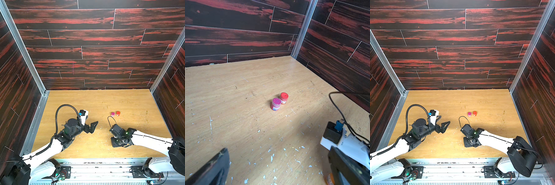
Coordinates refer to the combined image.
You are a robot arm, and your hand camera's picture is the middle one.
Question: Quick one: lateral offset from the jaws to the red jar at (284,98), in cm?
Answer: 2.4 centimetres right

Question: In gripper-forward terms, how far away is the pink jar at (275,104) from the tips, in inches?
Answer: 9.8 inches

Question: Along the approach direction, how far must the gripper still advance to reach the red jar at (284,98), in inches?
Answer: 11.4 inches

